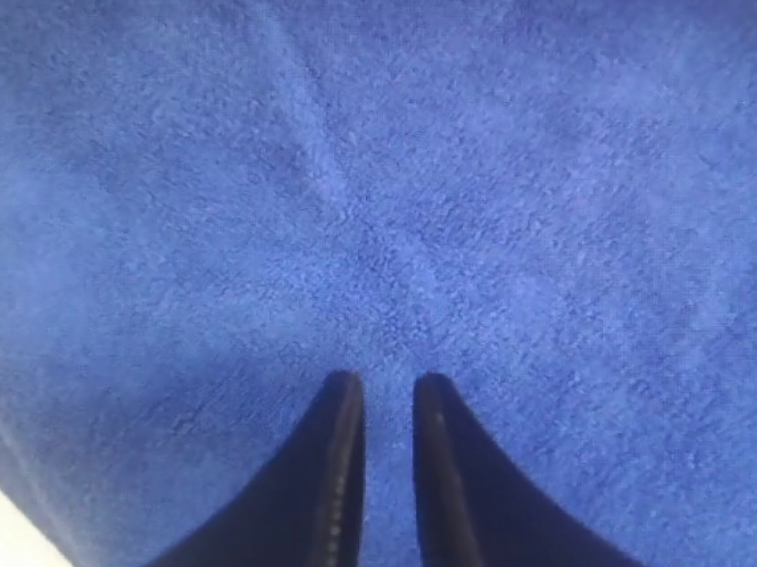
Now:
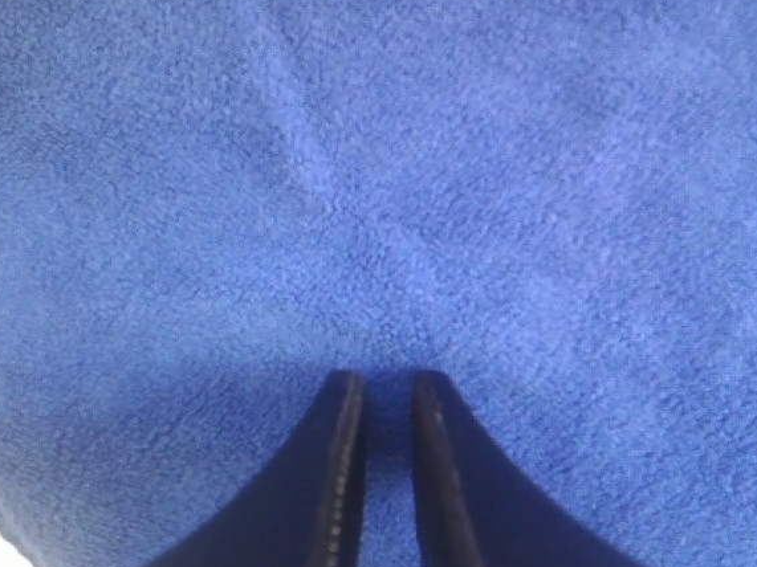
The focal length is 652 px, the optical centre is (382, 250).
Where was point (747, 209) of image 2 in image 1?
[699, 218]
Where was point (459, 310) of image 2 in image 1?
[455, 306]
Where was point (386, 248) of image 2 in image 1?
[392, 251]
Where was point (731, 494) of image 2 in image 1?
[693, 470]
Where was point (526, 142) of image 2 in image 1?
[514, 160]
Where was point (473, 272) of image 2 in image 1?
[468, 272]
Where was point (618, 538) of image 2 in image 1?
[596, 512]
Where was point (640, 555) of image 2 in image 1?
[617, 528]
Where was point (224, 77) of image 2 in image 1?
[254, 102]
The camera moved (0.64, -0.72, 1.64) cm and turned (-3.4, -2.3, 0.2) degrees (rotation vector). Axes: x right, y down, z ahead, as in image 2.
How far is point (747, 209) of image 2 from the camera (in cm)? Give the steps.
In image 1: (699, 218)
Lens distortion: small
Without the rotation = (699, 218) rotated by (3.4, 2.3, -0.2) degrees = (733, 177)
Shift in y = 177 - 209 = -32 px
Pixels from centre = 177 - 250 = -73 px
Depth = (focal length · move down - pixels from centre · move ahead) / shift = (652 · (-0.72) - (-73) · 1.64) / (-32) = (-469.44 - (-119.72)) / (-32) = -349.72 / (-32) = 10.9 cm
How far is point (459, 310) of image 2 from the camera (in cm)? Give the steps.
In image 1: (455, 306)
Lens distortion: small
Without the rotation = (455, 306) rotated by (3.4, 2.3, -0.2) degrees = (481, 267)
Shift in y = 267 - 310 = -43 px
Pixels from centre = 267 - 250 = 17 px
Depth = (focal length · move down - pixels from centre · move ahead) / shift = (652 · (-0.72) - 17 · 1.64) / (-43) = (-469.44 - 27.88) / (-43) = -497.32 / (-43) = 11.6 cm
